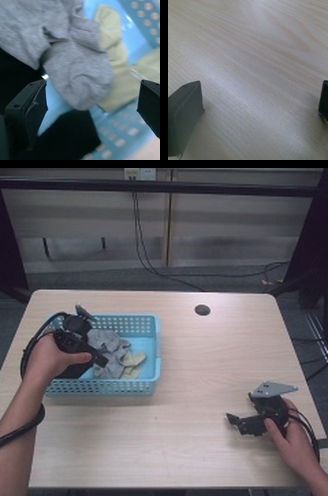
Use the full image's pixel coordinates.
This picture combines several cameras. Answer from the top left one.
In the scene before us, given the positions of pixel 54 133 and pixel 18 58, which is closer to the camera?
pixel 18 58

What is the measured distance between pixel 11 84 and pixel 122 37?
16.3 centimetres

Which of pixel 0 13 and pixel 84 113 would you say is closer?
pixel 0 13

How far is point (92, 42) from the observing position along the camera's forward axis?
16.6 cm

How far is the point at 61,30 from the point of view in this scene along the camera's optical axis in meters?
0.165

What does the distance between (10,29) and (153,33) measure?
0.592 ft

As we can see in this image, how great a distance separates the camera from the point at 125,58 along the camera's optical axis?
20.5cm

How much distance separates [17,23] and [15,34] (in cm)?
1.3

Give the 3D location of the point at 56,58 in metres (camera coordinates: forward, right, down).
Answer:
(0.166, -0.026, -0.024)

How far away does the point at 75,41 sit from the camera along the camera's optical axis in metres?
0.175

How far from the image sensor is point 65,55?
17.1cm

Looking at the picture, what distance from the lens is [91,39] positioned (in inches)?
6.48

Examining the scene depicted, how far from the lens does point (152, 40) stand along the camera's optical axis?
0.684 feet

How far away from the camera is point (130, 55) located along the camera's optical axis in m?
0.210

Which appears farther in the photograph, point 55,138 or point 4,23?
point 55,138

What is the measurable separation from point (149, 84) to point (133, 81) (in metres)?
0.094

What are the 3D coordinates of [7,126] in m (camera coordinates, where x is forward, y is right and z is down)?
(0.064, -0.032, 0.021)
